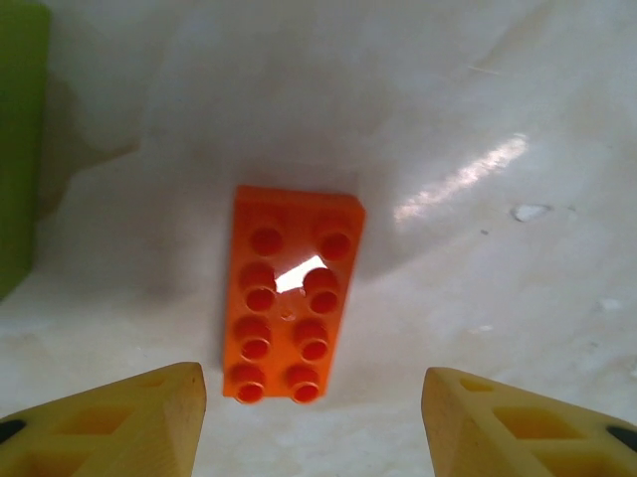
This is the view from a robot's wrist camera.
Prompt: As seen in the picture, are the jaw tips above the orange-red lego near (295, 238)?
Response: no

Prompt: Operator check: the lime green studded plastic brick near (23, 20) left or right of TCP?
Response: left

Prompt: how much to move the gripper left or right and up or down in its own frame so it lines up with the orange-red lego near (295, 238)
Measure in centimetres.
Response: left by 0.5 centimetres; up by 3.1 centimetres

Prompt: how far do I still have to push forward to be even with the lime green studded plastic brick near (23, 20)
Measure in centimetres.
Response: 0.9 centimetres

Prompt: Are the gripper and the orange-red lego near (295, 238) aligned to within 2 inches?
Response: yes

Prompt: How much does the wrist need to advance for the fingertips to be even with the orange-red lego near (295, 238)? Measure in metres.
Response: 0.015 metres

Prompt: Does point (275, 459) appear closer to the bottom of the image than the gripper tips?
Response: yes

